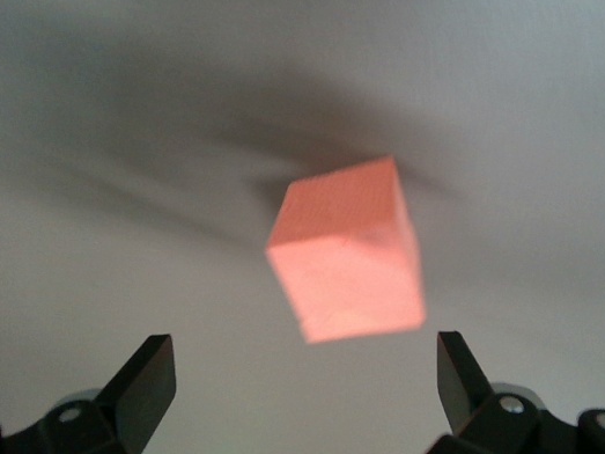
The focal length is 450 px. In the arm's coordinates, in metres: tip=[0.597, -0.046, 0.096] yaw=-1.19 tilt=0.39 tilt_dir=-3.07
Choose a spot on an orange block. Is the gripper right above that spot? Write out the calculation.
Orange block: pixel (341, 248)
Spot straight below the gripper: (323, 265)
Gap right in the image ≈ 0.008 m
Gap up in the image ≈ 0.010 m
Image right, in the arm's axes = (cos(yaw), sin(yaw)) = (cos(-1.19), sin(-1.19)) = (0.372, -0.928)
Image up, in the arm's axes = (-sin(yaw), cos(yaw)) = (0.928, 0.372)
Move = gap right × image right + gap up × image up = 0.008 × (0.372, -0.928) + 0.010 × (0.928, 0.372) = (0.012, -0.004) m
Goal = tip + move = (0.597, -0.046) + (0.012, -0.004) = (0.609, -0.050) m
Distance to move = √(0.012² + (-0.004)²) = 0.013 m
Lined up (within 0.02 m)? 0.013 < 0.02, so yes
